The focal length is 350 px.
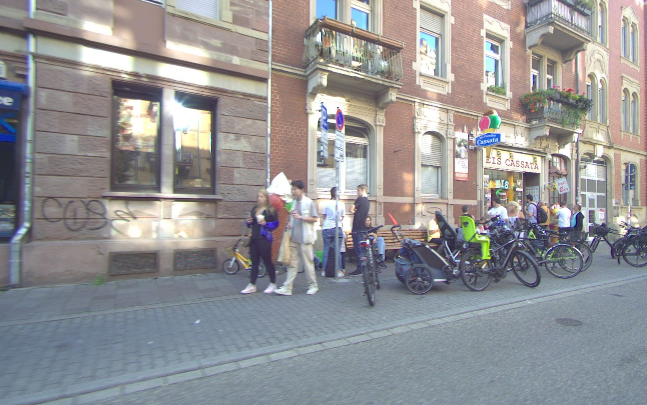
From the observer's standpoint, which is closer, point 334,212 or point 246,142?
point 334,212

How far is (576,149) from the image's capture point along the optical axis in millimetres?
14912

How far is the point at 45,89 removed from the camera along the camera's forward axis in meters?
5.84

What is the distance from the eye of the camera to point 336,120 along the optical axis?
673 cm

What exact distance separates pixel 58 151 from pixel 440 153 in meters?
9.60

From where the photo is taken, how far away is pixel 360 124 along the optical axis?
9.46 metres

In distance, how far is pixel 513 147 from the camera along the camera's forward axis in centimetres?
1247

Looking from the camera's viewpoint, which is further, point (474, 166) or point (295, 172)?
point (474, 166)

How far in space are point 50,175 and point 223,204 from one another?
2.88 m

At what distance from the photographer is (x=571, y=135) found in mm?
13580

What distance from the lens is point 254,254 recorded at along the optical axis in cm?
568

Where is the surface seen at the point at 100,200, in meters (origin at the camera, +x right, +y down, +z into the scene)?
(-3.96, -0.04, 6.22)

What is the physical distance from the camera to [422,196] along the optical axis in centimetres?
1030

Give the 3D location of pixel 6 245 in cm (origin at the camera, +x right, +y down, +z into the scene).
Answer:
(-512, 66, 569)

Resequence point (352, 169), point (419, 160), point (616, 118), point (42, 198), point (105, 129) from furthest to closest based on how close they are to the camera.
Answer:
point (616, 118)
point (419, 160)
point (352, 169)
point (105, 129)
point (42, 198)

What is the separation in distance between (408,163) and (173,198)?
637cm

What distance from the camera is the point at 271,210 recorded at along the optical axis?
5.65 metres

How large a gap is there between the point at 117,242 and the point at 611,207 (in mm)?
20460

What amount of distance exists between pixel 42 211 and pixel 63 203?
0.31 meters

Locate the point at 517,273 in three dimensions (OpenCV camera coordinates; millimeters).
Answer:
(3886, 1362, 6806)

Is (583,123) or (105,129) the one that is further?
(583,123)

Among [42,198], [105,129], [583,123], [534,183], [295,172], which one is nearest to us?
[42,198]

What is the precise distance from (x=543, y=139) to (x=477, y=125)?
4.30 m
